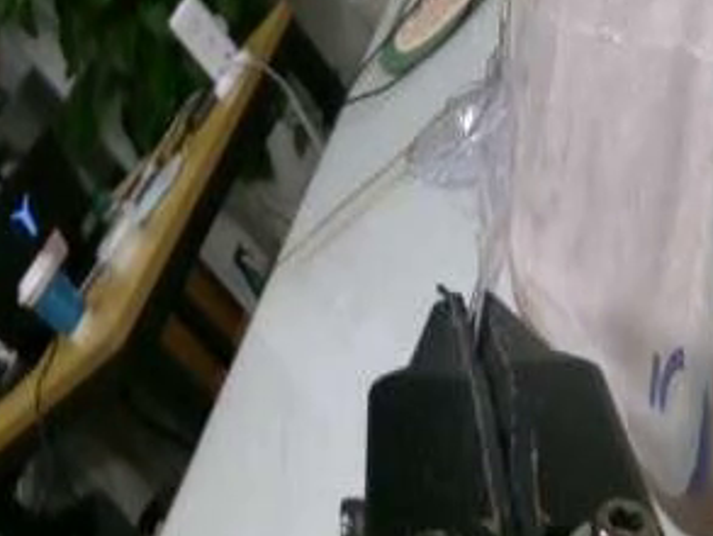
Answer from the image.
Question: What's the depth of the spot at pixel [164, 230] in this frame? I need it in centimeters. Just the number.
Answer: 141.9

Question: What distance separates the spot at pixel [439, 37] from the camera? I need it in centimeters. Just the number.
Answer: 72.2

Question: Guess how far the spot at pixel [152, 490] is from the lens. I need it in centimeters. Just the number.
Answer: 204.2

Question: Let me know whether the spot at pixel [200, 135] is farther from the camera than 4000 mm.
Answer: No

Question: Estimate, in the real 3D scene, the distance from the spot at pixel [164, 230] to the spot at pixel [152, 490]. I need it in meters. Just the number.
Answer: 0.810

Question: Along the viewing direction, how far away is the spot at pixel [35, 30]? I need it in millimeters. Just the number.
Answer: 2736

